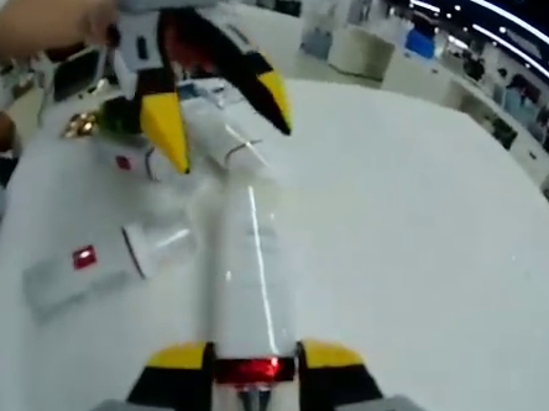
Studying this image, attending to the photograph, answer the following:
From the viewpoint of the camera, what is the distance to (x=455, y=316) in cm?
17.0

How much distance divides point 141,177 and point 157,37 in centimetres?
12.9

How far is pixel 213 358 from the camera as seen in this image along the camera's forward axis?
9.8cm

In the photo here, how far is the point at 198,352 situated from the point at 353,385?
0.202 feet

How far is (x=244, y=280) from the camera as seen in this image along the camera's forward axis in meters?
0.13

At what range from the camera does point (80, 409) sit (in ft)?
0.27

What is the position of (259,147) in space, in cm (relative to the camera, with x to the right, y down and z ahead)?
(-1.6, -6.2, 27.2)

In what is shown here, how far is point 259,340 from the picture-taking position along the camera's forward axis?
0.10m

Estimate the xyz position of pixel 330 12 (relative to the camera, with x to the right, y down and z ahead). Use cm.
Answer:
(90.0, -291.8, 303.9)

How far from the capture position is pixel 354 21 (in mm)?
2806

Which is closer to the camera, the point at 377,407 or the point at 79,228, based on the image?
the point at 377,407

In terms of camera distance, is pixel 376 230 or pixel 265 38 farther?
pixel 265 38

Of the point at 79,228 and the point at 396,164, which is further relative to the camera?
the point at 396,164

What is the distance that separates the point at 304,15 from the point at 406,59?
1.89 m

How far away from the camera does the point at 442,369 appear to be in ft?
0.45

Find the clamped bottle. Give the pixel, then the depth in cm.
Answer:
(251, 268), 13.0 cm

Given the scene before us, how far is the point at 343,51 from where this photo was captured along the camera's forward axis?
115.72 inches

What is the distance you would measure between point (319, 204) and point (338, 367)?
6.41 inches
